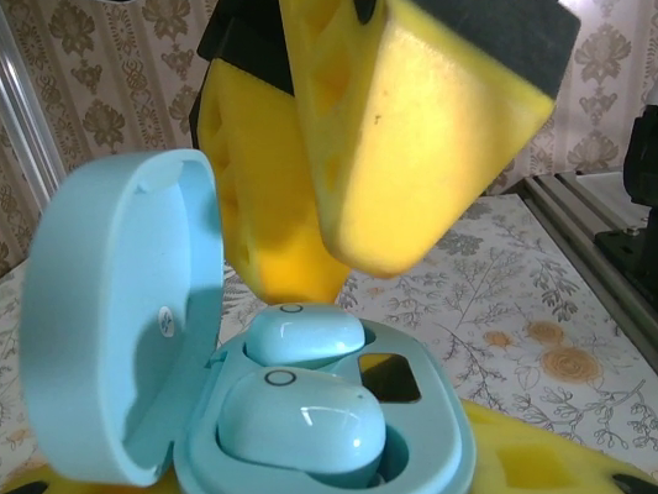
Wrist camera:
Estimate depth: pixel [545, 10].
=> 0.087 metres
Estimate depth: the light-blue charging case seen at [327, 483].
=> 0.054 metres
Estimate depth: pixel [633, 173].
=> 0.378 metres
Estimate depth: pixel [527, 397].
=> 0.332 metres
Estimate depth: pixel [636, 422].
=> 0.301 metres
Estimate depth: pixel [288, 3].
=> 0.086 metres
